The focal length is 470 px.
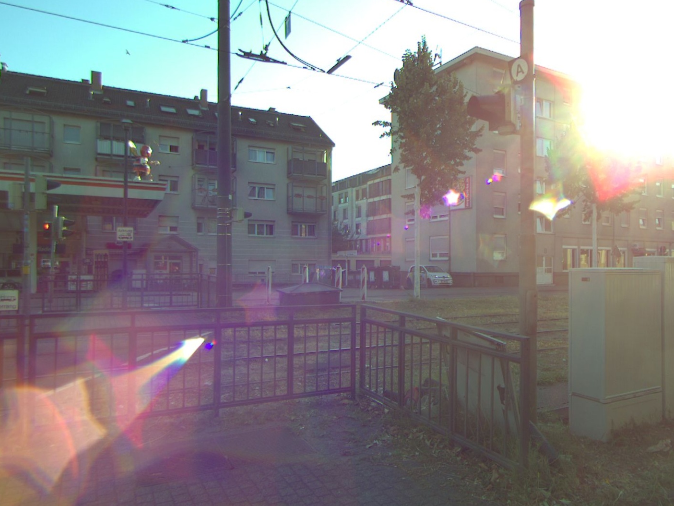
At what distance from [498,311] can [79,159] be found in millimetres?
31244

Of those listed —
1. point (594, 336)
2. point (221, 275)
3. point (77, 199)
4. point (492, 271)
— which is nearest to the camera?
point (594, 336)

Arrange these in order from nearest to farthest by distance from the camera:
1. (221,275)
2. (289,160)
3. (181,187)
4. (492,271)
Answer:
1. (221,275)
2. (492,271)
3. (181,187)
4. (289,160)

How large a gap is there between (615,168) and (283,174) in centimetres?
2656

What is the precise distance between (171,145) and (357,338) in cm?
3594

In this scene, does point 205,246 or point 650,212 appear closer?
point 205,246

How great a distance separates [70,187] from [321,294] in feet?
47.7

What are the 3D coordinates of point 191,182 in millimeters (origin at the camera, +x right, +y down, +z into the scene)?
(-11278, -5259, 36779)

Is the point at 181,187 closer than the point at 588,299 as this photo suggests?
No

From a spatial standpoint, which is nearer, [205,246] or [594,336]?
[594,336]

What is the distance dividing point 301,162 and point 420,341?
107 feet

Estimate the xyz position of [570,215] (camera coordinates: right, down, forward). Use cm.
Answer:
(1750, -266, 3505)

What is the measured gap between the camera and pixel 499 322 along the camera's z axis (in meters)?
11.3

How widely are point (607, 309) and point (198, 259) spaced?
35768mm

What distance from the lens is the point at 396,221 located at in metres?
38.0

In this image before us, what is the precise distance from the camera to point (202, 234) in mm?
37118

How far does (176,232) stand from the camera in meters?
36.3

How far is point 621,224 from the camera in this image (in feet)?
125

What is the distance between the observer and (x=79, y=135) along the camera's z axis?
33.6 metres

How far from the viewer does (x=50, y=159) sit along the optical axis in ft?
108

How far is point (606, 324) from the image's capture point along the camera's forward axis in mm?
3703

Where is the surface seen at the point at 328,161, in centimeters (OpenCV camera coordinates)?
(-78, -784, 4193)

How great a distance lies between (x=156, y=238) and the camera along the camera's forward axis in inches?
1307
